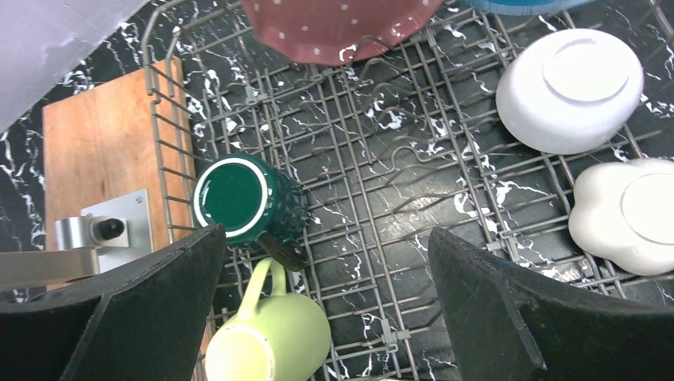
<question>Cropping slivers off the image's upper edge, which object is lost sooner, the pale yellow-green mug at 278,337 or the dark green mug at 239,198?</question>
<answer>the dark green mug</answer>
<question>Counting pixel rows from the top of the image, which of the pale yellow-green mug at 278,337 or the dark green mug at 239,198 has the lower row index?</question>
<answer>the dark green mug</answer>
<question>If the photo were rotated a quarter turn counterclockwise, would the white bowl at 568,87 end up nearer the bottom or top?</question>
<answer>top</answer>
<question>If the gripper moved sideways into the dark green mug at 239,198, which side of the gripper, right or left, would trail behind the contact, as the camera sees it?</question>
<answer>right</answer>
